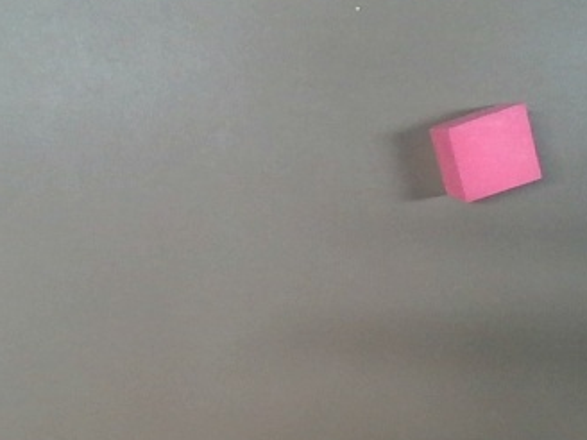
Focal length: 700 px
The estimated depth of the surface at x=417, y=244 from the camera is 61.7 centimeters.
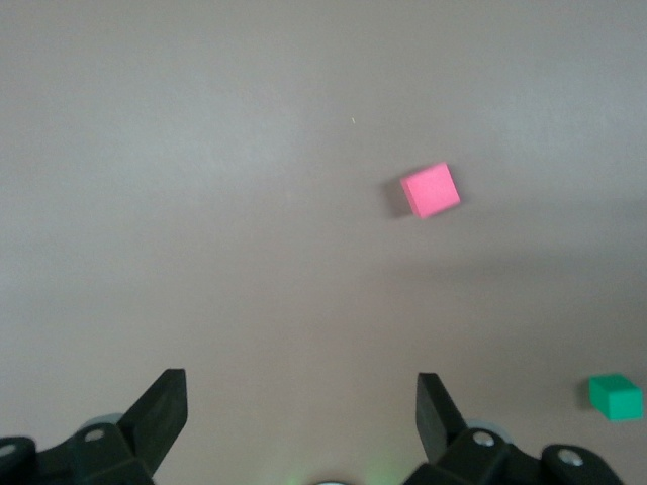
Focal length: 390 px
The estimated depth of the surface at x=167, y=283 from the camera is 65.5 centimeters.
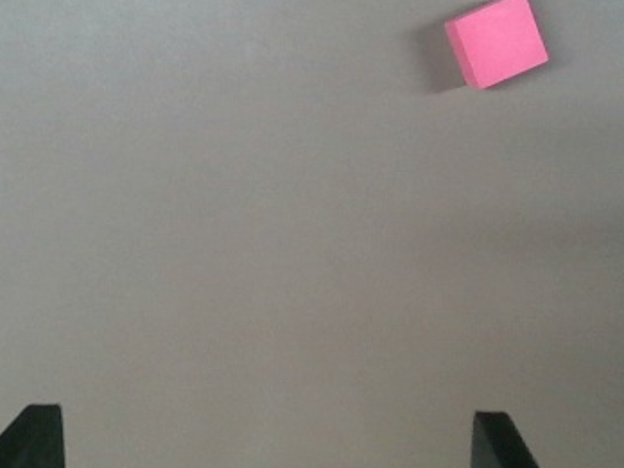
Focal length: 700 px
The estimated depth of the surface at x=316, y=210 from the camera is 65.3 centimeters.
